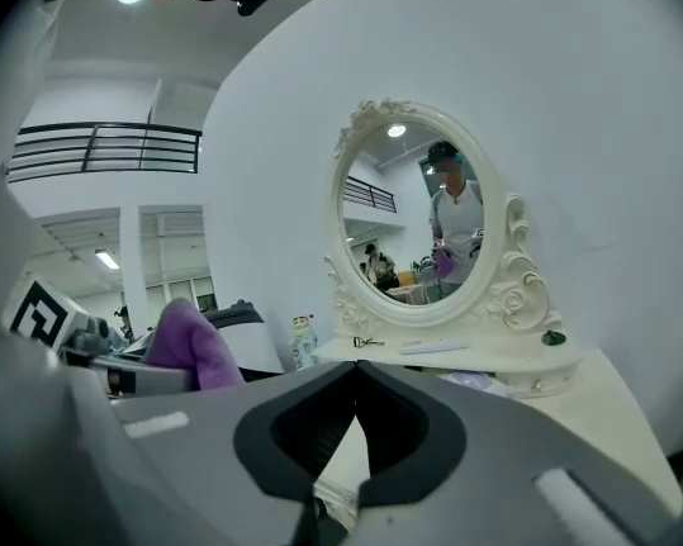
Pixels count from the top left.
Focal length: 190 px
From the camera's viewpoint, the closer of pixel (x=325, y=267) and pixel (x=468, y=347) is pixel (x=468, y=347).
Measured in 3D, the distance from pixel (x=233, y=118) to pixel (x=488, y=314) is 79.6 inches.
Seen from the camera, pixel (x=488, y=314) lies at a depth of 15.2 inches.
